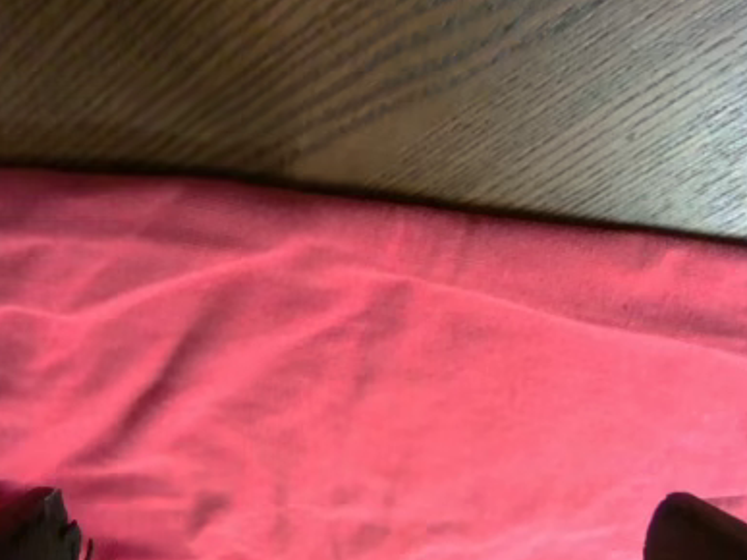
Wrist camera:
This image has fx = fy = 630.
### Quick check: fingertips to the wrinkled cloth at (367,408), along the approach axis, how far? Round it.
9 cm

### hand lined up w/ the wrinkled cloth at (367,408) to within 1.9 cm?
no

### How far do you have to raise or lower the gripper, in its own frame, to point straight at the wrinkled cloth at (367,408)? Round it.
down: 4 cm

